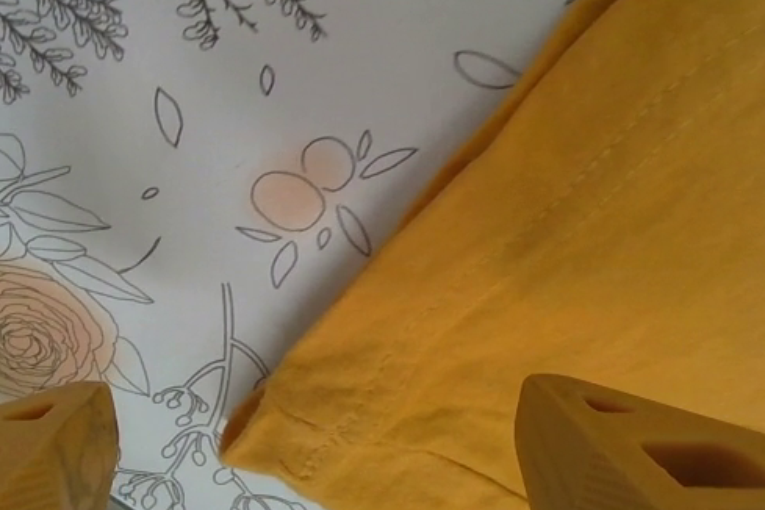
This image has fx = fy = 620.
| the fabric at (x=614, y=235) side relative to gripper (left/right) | right |
